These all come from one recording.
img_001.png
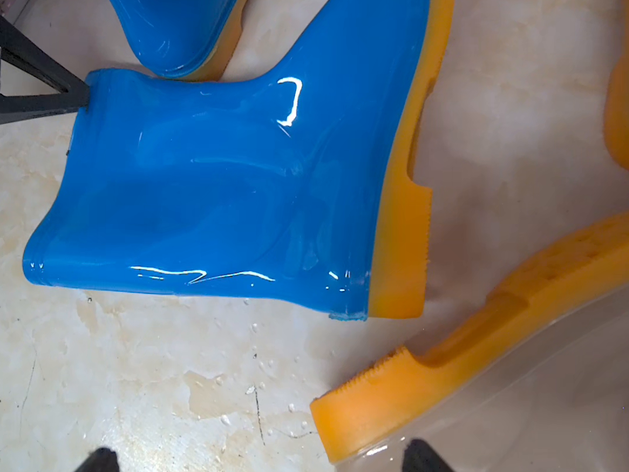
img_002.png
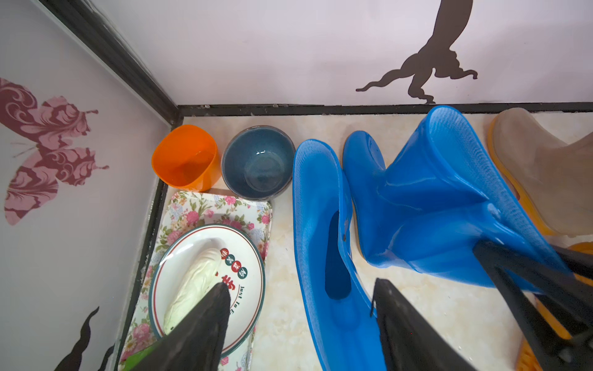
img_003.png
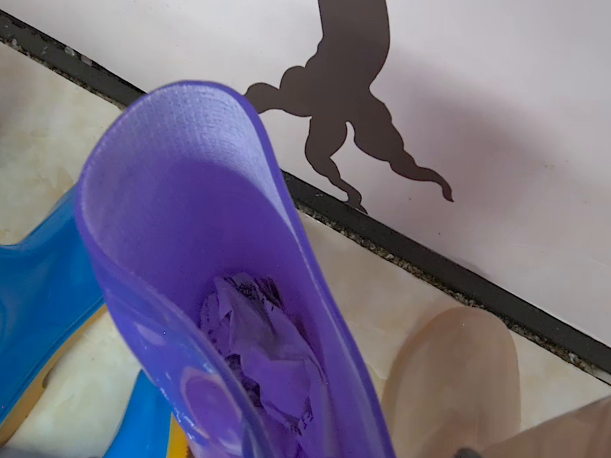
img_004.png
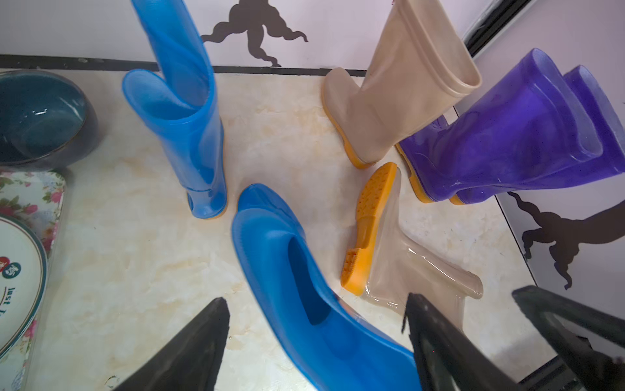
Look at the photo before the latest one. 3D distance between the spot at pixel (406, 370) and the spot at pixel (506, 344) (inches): 3.0
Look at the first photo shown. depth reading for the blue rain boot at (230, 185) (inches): 9.9
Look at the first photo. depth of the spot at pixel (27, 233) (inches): 12.0
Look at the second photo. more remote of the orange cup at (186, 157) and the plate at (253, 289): orange cup
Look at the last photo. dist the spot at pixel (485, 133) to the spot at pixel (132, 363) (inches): 24.1
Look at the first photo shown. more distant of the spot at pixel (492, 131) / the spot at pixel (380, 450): spot at pixel (492, 131)
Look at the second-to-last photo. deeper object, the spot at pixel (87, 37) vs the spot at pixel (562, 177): spot at pixel (87, 37)
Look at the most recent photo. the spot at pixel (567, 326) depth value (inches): 4.9
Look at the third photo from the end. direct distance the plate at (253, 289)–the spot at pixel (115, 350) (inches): 11.5
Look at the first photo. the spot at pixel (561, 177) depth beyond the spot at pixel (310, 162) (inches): 1.6
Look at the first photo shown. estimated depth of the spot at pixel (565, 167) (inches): 10.9
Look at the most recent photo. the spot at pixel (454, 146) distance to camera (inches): 16.1
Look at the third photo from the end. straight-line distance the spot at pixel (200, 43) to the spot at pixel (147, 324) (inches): 18.4
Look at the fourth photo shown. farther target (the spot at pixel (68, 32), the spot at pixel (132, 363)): spot at pixel (68, 32)
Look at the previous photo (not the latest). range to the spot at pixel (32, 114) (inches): 17.4
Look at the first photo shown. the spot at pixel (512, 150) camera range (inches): 11.1
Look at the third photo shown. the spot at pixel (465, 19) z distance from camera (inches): 10.6
